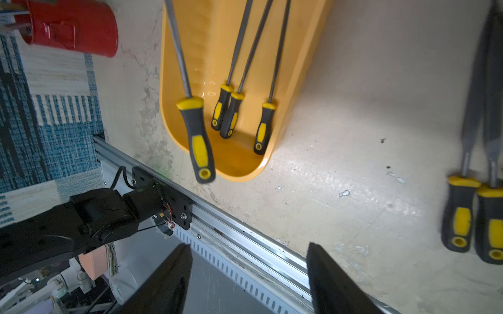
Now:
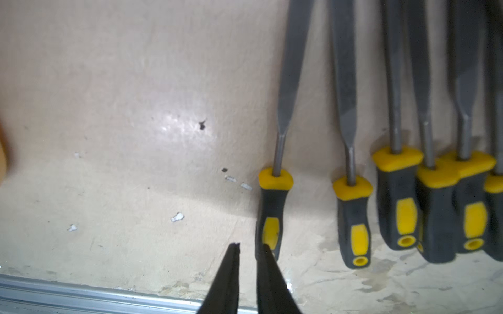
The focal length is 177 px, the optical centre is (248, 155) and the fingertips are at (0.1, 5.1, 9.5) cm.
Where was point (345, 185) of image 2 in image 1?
[487, 187]
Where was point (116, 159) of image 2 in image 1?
[325, 153]
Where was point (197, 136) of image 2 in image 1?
[377, 146]
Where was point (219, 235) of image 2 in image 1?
[369, 214]
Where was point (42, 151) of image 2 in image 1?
[292, 144]
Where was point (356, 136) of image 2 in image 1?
[499, 155]
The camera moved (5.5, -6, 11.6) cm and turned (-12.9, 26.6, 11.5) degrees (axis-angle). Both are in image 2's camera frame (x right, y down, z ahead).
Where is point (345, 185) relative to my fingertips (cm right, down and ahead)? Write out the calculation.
Match in image 1: (487, 187)
Lens distortion: small
With the camera's turn undone = (487, 187) rotated by (12.9, -26.6, -11.5) degrees = (337, 117)
Shift in y = 117 - 185 = -68 px
Pixels from centre = 117 - 155 = -38 px
Depth = (focal length * move down - pixels from centre * move ahead) / shift = (177 * (-6) - (-38) * 11.6) / (-68) = (-1062 - (-440.8)) / (-68) = -621.2 / (-68) = 9.1 cm
Right of the camera = (x - centre x) * depth / focal length = (345 - 248) * 9.1 / 177 = 5.0 cm
Down from the camera = (y - centre y) * depth / focal length = (185 - 155) * 9.1 / 177 = 1.5 cm
From the fingertips = (right, down, depth) - fingertips = (5.0, 1.5, 9.1) - (0.1, 5.1, 9.5) = (4.9, -3.6, -0.4) cm
Between the fingers? no
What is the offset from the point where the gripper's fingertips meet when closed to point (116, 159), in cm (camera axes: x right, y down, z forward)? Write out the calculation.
Match in image 1: (325, 153)
Lens distortion: small
With the camera's turn undone = (325, 153) rotated by (12.9, -26.6, -11.5) degrees = (234, 107)
Shift in x = 234 - 116 = 118 px
Pixels from centre = 234 - 248 = -14 px
Depth = (focal length * move right - pixels from centre * move ahead) / shift = (177 * 5.5 - (-14) * 11.6) / 118 = (973.5 - (-162.4)) / 118 = 1135.9 / 118 = 9.6 cm
Right of the camera = (x - centre x) * depth / focal length = (116 - 248) * 9.6 / 177 = -7.2 cm
Down from the camera = (y - centre y) * depth / focal length = (159 - 155) * 9.6 / 177 = 0.2 cm
From the fingertips = (right, down, depth) - fingertips = (-7.2, 0.2, 9.6) - (0.1, 5.1, 9.5) = (-7.3, -4.9, 0.1) cm
Between the fingers? no
